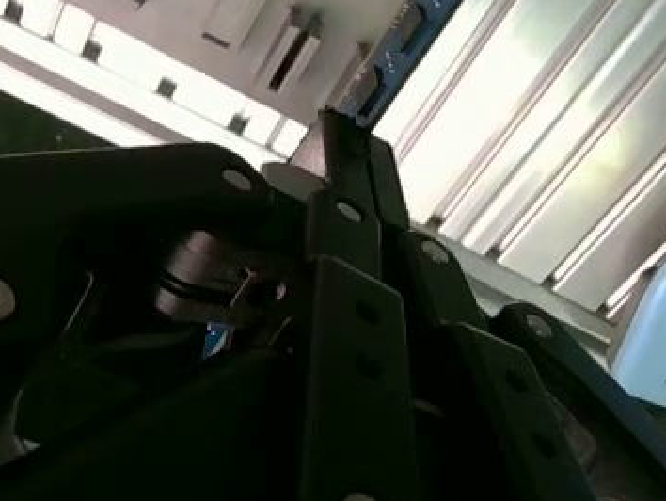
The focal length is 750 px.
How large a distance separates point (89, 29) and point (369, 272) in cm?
28.1

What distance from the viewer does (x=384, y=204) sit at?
14.1 centimetres

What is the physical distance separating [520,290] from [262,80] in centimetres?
19.8

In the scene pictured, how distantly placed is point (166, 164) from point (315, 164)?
0.152 ft

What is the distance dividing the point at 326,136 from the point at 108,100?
0.245 m

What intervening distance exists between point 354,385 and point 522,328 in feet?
0.173

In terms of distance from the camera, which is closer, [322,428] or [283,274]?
[322,428]

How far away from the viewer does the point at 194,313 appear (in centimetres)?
11.1

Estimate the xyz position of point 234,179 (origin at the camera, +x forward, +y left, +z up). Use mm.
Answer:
(115, 15, 11)

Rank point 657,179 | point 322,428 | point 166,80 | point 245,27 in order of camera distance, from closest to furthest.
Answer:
point 322,428, point 245,27, point 166,80, point 657,179

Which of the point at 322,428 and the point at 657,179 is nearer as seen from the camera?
the point at 322,428

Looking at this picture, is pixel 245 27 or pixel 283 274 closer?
pixel 283 274

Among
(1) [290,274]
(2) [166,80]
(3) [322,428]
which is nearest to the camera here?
(3) [322,428]

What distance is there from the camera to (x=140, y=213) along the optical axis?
0.320 ft

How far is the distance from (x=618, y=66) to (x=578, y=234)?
3.75 inches

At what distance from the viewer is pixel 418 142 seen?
37.9cm

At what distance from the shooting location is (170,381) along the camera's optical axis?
0.081 metres

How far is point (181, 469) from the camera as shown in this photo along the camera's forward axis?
2.81 inches

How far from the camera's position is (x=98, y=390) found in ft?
0.297

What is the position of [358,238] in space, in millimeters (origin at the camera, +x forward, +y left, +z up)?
(120, -4, 2)

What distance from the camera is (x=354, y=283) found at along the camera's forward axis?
10.3cm

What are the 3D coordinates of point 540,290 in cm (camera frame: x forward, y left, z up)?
(43.2, -11.8, -2.3)

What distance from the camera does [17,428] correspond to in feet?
0.255
